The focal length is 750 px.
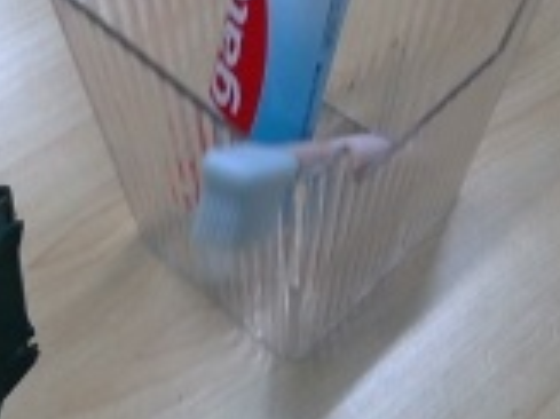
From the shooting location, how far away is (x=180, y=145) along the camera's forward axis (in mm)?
192

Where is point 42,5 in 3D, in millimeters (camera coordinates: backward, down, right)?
(-357, -97, -113)

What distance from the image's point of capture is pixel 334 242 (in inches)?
7.93

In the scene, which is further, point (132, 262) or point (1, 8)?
point (1, 8)

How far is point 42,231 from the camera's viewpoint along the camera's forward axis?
279mm

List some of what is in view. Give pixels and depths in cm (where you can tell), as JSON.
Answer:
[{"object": "toothbrush", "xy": [266, 173]}, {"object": "square holder", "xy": [300, 101], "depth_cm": 22.2}]

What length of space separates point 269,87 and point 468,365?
0.113 m

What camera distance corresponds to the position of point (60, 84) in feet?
1.069

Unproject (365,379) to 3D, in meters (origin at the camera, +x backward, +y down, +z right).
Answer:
(-0.245, 0.056, 0.028)

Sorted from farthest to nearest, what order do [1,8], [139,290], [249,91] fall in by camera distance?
[1,8], [139,290], [249,91]

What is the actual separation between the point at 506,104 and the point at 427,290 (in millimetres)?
100

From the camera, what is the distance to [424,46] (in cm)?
25.9

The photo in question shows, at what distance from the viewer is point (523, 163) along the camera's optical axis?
11.75 inches

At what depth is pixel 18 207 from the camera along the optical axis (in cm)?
28.6

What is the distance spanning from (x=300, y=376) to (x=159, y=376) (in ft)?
0.153

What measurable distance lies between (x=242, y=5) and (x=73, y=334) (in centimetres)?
12.4

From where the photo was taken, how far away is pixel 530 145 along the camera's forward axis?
11.97 inches

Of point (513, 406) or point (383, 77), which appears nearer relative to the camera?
point (513, 406)
